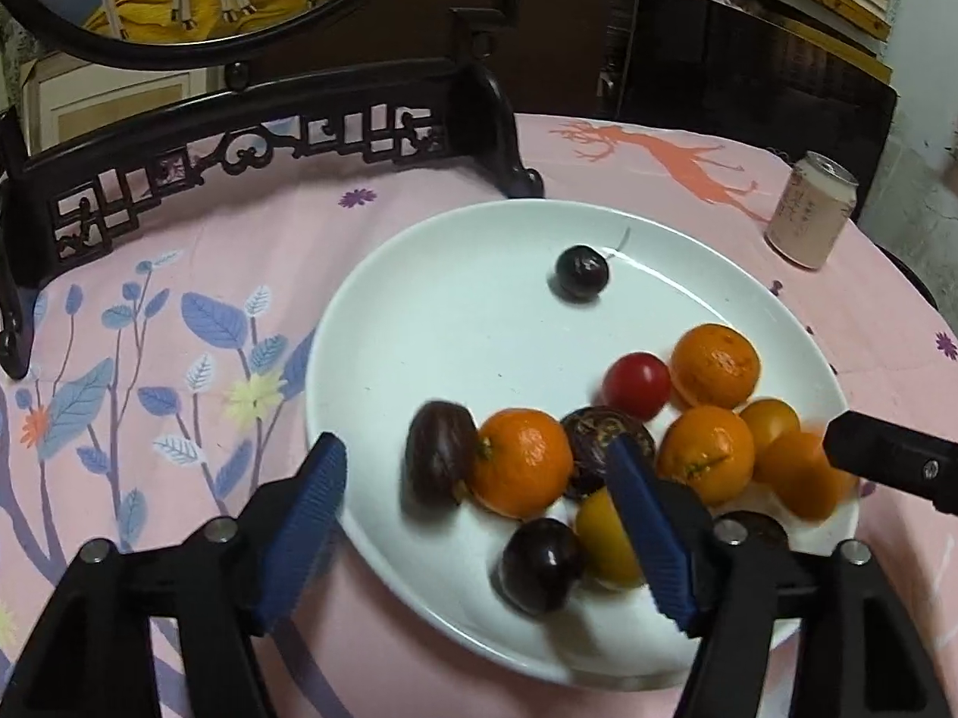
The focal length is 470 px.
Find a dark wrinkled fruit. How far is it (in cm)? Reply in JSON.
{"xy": [442, 440], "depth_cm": 14.0}
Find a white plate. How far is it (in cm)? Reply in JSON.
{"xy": [455, 313], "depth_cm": 23.0}
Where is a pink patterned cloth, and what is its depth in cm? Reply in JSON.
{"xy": [160, 396], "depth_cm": 17.9}
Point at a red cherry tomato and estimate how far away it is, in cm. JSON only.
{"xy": [635, 388], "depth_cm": 17.9}
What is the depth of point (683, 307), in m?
0.254
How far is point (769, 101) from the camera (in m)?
0.887
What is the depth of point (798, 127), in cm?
93.0
